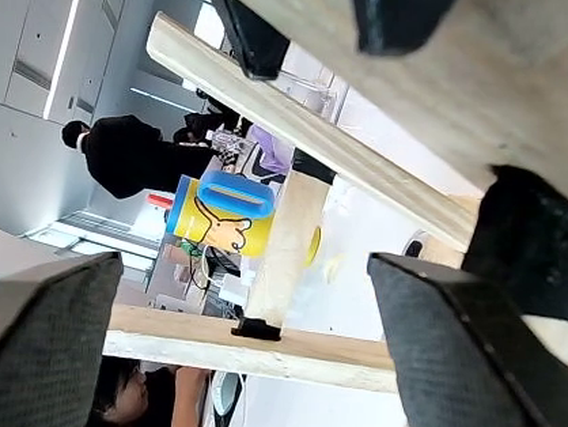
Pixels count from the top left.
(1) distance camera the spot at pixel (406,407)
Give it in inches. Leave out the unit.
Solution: 3.2
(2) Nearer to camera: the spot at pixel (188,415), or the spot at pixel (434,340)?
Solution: spot at pixel (434,340)
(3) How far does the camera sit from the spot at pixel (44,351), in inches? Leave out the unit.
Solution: 2.3
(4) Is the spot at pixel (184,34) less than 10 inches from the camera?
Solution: yes
